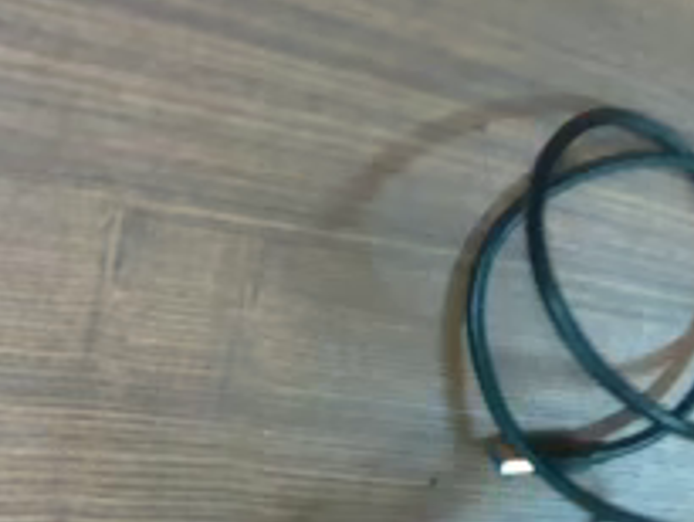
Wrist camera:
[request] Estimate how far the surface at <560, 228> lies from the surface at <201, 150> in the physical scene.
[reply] Approximately 0.114 m.
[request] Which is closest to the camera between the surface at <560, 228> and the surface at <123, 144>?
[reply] The surface at <123, 144>.
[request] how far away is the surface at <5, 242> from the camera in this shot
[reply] Approximately 0.286 m.
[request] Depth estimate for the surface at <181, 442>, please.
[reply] Approximately 0.304 m.
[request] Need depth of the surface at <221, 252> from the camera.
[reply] Approximately 0.306 m.
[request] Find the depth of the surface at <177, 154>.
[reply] Approximately 0.300 m.
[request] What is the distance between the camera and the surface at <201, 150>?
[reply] Approximately 0.303 m.
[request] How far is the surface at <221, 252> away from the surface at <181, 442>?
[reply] Approximately 0.051 m.
